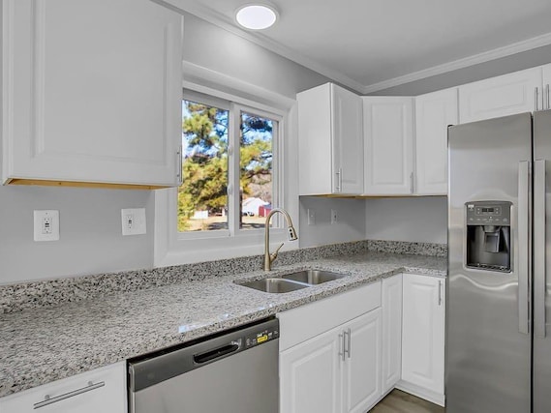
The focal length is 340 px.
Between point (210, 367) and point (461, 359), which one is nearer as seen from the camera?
point (210, 367)

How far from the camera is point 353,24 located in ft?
7.01

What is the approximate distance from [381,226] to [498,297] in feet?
4.78

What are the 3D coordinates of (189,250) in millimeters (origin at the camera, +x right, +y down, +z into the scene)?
(-476, 240, 1876)

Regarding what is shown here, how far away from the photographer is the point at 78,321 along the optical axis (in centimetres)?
117

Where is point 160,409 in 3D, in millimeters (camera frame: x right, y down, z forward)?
(-349, 615, 1028)

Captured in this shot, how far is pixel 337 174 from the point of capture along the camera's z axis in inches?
93.7

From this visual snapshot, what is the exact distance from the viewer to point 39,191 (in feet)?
4.45

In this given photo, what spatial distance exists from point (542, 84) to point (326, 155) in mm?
1334

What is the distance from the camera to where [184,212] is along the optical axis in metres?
1.95

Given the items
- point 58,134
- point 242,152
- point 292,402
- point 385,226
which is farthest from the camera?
point 385,226

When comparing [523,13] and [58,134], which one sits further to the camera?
[523,13]

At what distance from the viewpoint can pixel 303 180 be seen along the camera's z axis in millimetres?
2519

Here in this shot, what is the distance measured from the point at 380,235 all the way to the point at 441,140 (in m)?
1.06

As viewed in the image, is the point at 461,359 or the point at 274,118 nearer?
the point at 461,359

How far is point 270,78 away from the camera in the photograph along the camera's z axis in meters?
2.36

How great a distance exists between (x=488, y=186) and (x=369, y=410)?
1.49m

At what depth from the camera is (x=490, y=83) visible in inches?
89.0

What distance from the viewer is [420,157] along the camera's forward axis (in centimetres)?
256

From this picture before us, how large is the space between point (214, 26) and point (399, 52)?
4.57 ft

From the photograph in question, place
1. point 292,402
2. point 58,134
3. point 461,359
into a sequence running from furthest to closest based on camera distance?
point 461,359
point 292,402
point 58,134

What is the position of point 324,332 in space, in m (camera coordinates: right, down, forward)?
(0.24, 0.62, 1.67)

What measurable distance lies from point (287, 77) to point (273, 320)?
1783 millimetres
